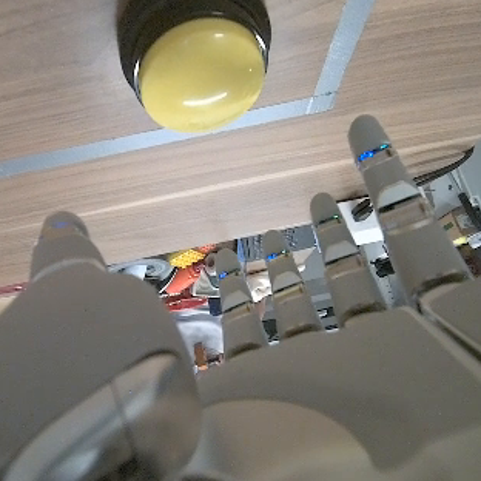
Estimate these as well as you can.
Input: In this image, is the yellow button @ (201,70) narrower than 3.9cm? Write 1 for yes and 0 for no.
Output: 0
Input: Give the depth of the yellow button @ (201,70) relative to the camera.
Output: Roughly 17.7cm.
